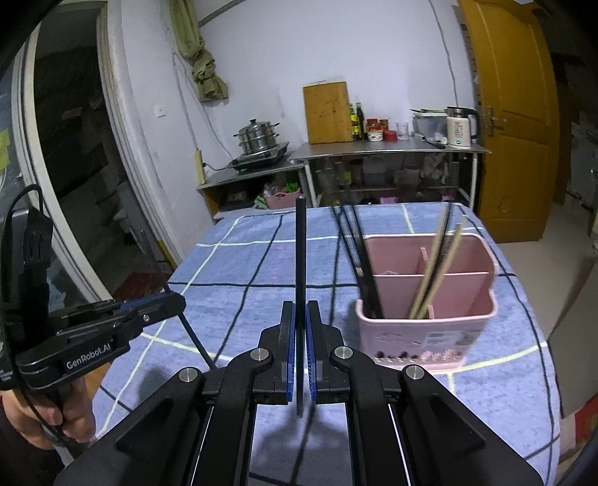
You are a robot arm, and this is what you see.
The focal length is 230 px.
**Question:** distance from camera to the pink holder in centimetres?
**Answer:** ~20.4 cm.

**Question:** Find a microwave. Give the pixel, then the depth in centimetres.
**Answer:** Not in the image.

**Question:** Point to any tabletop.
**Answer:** (x=243, y=276)

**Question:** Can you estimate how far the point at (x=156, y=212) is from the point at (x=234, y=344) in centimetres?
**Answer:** ~120.0 cm.

